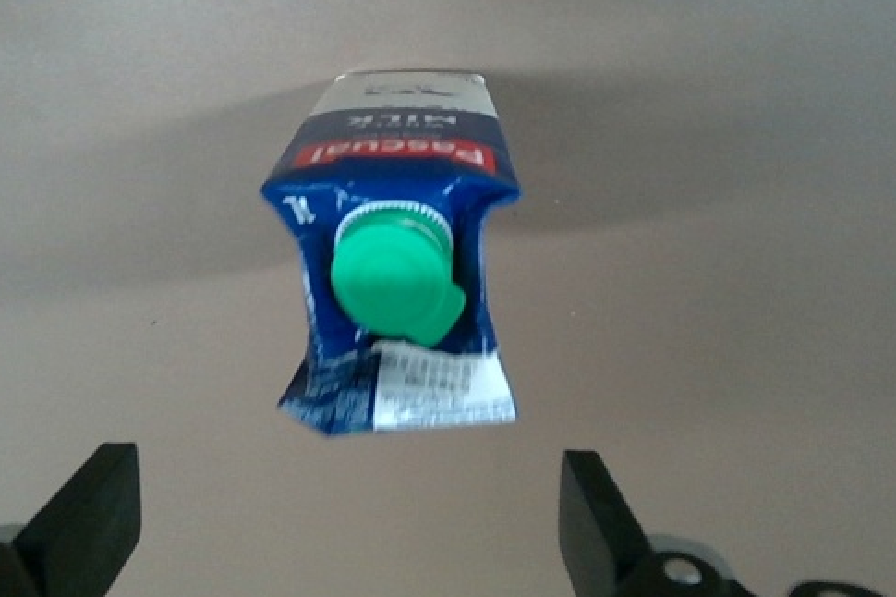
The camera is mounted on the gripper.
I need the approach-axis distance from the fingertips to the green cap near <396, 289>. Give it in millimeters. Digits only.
20
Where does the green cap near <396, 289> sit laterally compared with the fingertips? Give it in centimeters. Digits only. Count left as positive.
-1.0
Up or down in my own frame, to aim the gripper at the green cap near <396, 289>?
up
